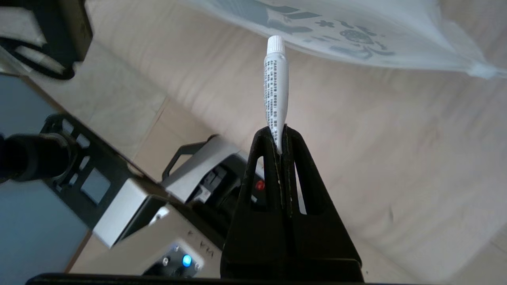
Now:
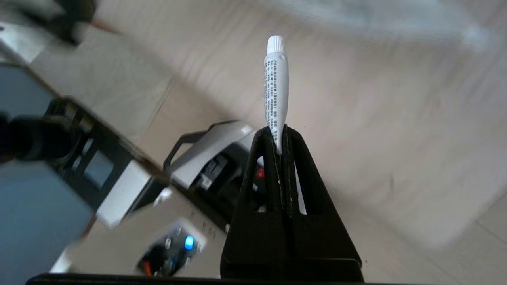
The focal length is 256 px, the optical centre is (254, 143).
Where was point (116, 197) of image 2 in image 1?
[113, 215]
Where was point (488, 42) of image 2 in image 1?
[488, 75]
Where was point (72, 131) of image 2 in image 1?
[68, 149]
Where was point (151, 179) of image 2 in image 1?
[148, 198]
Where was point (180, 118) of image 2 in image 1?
[179, 128]
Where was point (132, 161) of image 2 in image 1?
[129, 179]
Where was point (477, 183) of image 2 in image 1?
[480, 217]
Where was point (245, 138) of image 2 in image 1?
[244, 151]
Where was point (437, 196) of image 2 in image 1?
[439, 229]
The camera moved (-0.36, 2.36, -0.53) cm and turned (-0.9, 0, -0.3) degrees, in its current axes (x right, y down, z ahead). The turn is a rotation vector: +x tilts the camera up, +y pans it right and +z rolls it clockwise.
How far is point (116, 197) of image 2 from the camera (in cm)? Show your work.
In image 1: (113, 215)
Lens distortion: small
Without the rotation = (113, 215) rotated by (0.9, 0, 0.3) degrees = (113, 210)
Disparity in y = 210 - 197 = 13 px
Pixels from centre = 210 - 143 = 67 px
Depth = (focal length * move down - pixels from centre * move ahead) / disparity = (256 * 2.36 - 67 * (-0.53)) / 13 = (604.16 - (-35.51)) / 13 = 639.67 / 13 = 49.2 cm
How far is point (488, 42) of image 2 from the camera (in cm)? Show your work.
In image 1: (488, 75)
Lens distortion: small
Without the rotation = (488, 75) rotated by (0.9, 0, 0.3) degrees = (489, 72)
Disparity in y = 72 - 42 = 30 px
Pixels from centre = 72 - 143 = -71 px
Depth = (focal length * move down - pixels from centre * move ahead) / disparity = (256 * 2.36 - (-71) * (-0.53)) / 30 = (604.16 - 37.63) / 30 = 566.53 / 30 = 18.9 cm
